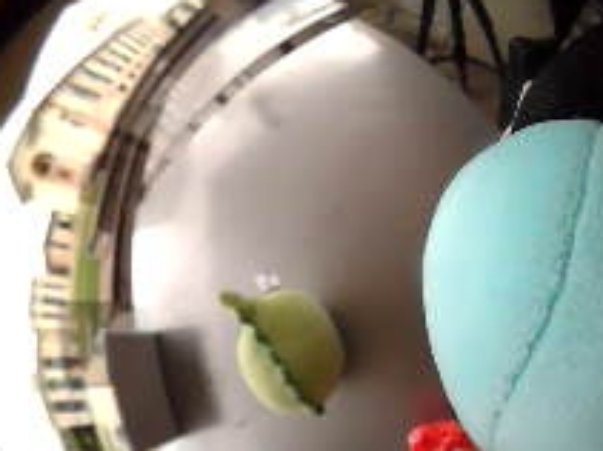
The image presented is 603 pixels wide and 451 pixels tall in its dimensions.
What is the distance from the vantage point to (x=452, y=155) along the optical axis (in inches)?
8.46

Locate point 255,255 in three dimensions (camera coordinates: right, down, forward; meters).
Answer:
(-0.070, 0.046, 0.335)

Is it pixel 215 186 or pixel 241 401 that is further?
pixel 215 186

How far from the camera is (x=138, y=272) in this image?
607mm

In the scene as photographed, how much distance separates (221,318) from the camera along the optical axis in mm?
337

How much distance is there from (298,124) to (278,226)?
0.611ft

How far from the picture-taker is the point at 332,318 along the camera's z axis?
24.0 cm

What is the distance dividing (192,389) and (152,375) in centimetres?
13.3

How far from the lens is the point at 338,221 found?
27.6cm

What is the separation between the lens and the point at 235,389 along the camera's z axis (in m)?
0.279

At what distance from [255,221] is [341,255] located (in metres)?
0.162

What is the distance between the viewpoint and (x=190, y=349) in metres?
0.362

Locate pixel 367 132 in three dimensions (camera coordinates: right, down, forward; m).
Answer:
(0.089, -0.128, 0.286)

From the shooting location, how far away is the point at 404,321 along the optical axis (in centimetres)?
20.0

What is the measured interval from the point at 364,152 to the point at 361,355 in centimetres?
24.8

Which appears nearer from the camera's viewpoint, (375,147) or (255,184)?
(375,147)

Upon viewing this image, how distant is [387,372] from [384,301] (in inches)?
3.02

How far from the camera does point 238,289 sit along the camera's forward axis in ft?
1.098

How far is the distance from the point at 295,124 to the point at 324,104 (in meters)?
0.060

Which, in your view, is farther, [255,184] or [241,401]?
[255,184]

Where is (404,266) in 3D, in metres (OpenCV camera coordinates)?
(0.109, 0.042, 0.218)
